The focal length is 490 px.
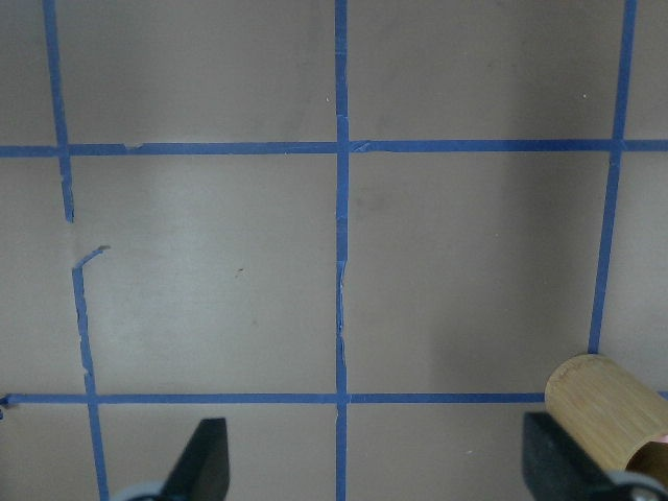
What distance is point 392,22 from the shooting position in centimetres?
39.6

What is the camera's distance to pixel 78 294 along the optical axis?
1.468 feet

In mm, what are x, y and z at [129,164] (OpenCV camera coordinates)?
(-180, -75, 423)

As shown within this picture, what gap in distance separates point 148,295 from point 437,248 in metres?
0.268

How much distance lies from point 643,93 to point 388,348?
31.0 cm

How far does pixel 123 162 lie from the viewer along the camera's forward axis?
422 mm

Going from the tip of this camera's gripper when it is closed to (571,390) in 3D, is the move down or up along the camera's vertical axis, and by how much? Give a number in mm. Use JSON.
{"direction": "down", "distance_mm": 65}

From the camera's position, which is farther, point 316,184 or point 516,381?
point 516,381

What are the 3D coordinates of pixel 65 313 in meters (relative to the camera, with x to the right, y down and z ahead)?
(-0.253, 0.059, 0.453)

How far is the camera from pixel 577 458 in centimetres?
11.7

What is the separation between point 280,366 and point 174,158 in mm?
213

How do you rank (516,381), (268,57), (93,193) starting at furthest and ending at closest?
(516,381) > (93,193) > (268,57)

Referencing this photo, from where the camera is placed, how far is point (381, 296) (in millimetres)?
445

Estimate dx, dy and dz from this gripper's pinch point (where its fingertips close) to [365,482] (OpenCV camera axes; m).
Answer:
(0.018, 0.175, 0.326)

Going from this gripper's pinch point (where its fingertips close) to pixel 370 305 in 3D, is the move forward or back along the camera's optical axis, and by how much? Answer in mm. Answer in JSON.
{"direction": "forward", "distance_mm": 287}

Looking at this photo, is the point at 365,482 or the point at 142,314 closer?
the point at 142,314

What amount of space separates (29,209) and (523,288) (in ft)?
1.476

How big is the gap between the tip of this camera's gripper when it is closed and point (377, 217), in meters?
0.285

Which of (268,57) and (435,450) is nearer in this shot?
(268,57)

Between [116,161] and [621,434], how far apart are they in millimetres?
458

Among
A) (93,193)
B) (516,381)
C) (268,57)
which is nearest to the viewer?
(268,57)

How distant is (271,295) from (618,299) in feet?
1.041

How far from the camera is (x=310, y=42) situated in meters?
0.400

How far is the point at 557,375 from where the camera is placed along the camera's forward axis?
452mm

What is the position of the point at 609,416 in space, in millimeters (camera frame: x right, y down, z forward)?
(210, 128, 372)

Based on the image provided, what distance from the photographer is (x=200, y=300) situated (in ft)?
1.470

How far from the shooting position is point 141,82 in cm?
40.8
